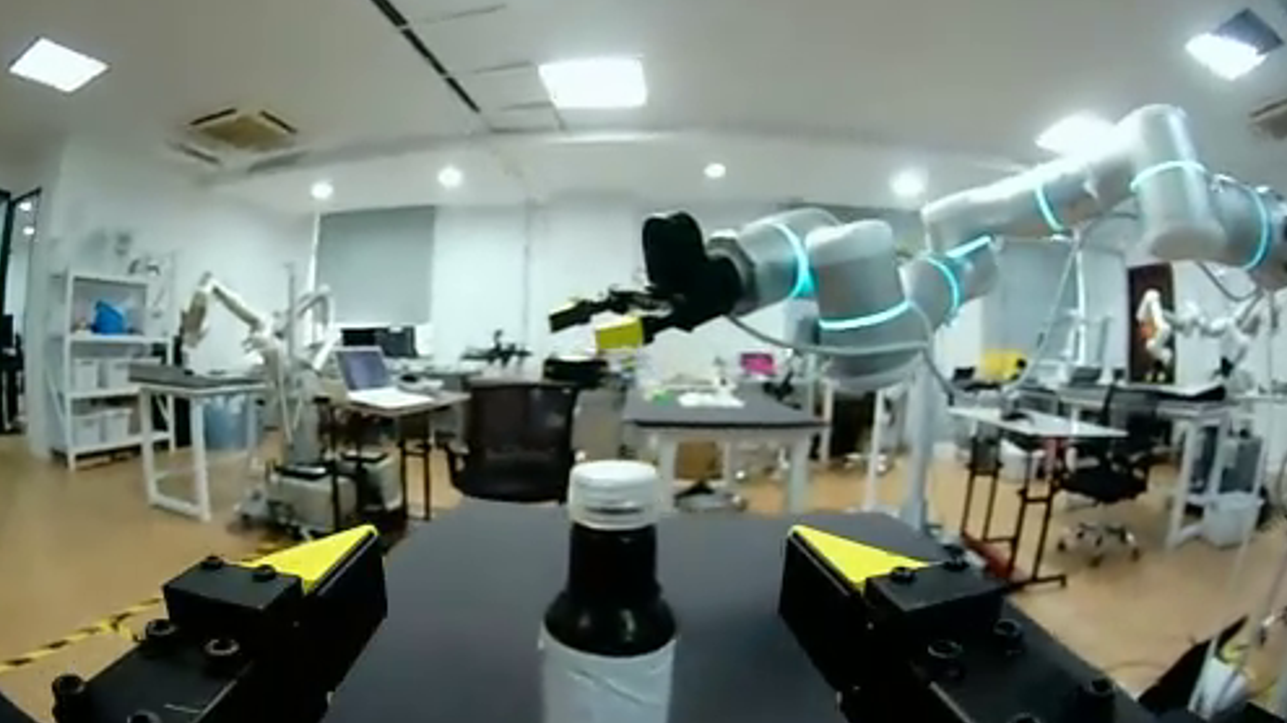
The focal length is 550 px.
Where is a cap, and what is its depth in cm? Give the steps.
Position in the image: (614, 490)
Endpoints: (570, 495), (661, 495)
Span in the image = 661 − 570 = 91 px
Actual span ≈ 3.8 cm
Depth = focal length × actual span ÷ span in the image = 550 × 3.8 ÷ 91 = 23.0 cm
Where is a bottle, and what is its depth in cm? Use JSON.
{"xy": [609, 625], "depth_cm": 19.9}
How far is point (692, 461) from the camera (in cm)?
306.4
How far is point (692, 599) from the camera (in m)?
0.488
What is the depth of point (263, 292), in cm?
415.7
